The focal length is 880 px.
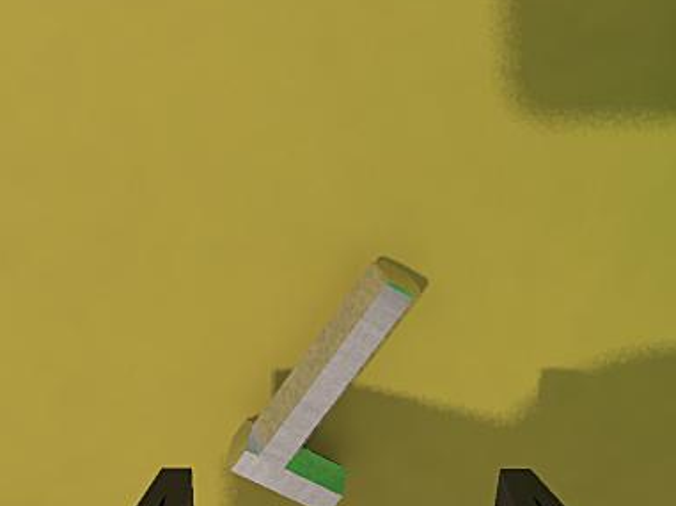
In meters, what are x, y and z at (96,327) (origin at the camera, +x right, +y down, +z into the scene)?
(-0.038, 0.012, 0.138)

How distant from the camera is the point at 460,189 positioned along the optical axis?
5.22 inches

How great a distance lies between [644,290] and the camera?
143mm

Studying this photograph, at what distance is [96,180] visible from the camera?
0.416 ft

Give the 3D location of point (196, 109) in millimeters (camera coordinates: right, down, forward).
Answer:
(-20, -21, 123)

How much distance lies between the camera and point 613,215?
13.7cm

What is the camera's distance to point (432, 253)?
0.449 feet

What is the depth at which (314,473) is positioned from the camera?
0.478 ft

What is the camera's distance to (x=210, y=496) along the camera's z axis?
0.509ft

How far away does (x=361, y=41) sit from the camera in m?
0.121
